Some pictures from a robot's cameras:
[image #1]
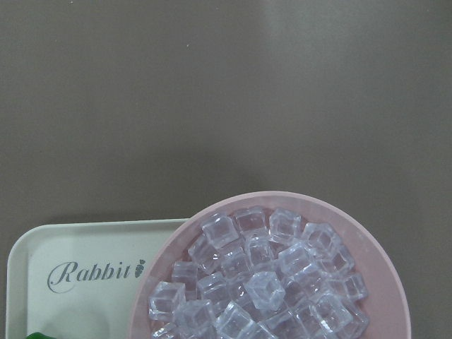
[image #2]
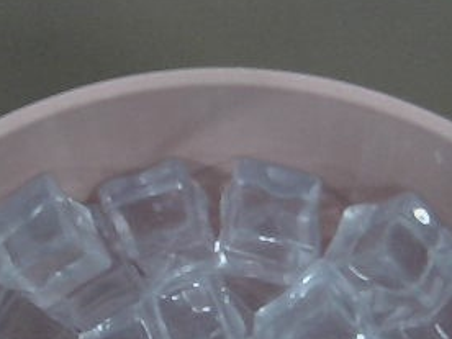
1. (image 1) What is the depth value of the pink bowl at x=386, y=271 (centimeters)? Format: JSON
{"estimate_cm": 24.3}
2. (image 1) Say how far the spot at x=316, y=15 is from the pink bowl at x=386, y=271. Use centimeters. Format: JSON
{"estimate_cm": 27.6}
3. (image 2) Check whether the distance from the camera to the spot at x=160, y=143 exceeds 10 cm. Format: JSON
{"estimate": true}
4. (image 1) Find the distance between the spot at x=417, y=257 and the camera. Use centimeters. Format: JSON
{"estimate_cm": 34.8}
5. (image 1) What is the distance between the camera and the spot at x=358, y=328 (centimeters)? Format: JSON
{"estimate_cm": 26.8}
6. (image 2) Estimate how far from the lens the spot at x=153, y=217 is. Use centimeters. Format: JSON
{"estimate_cm": 19.1}
